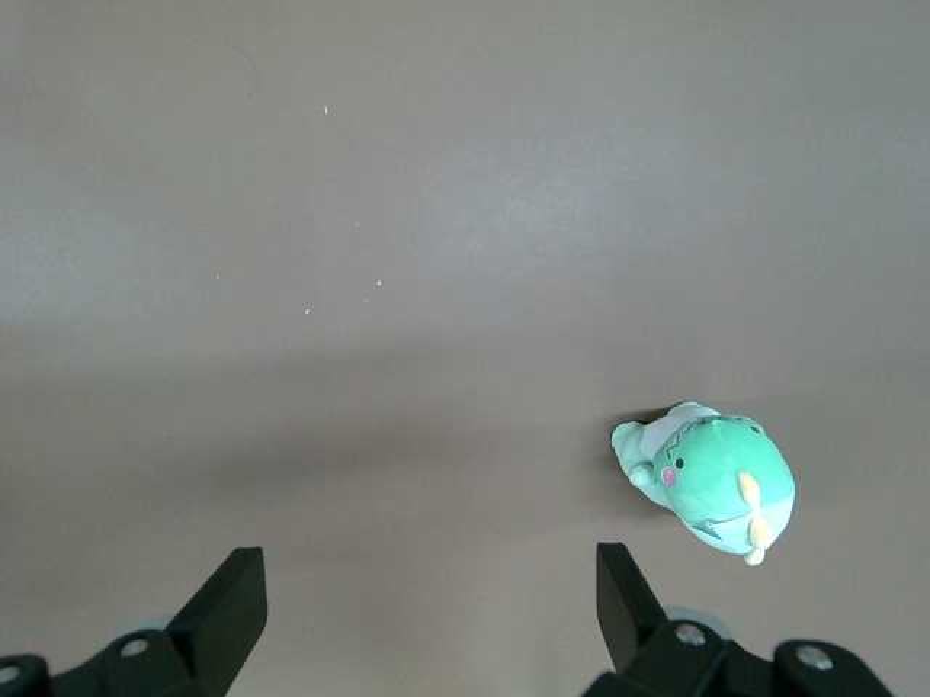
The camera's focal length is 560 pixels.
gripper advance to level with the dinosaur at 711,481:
10.4in
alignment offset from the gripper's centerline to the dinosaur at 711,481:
8.0in right, 2.9in down
